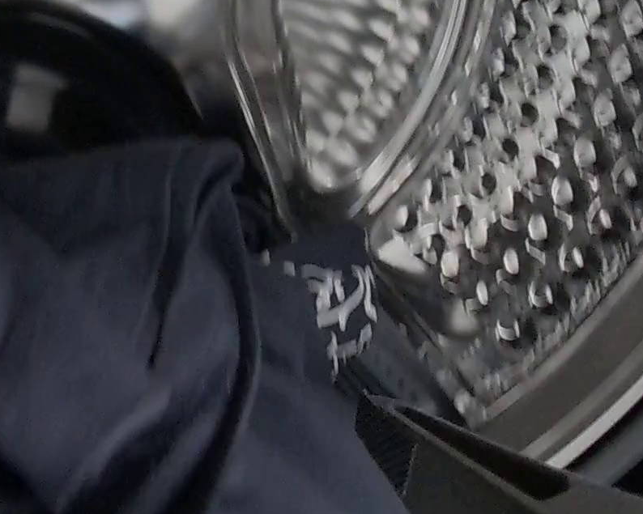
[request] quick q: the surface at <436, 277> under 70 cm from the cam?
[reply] Yes
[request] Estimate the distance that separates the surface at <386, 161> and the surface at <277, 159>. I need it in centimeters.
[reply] 11.1
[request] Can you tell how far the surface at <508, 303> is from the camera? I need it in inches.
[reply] 11.0
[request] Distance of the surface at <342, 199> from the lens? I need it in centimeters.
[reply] 33.5
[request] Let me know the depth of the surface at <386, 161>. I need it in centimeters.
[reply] 33.7
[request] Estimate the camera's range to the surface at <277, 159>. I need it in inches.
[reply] 10.2
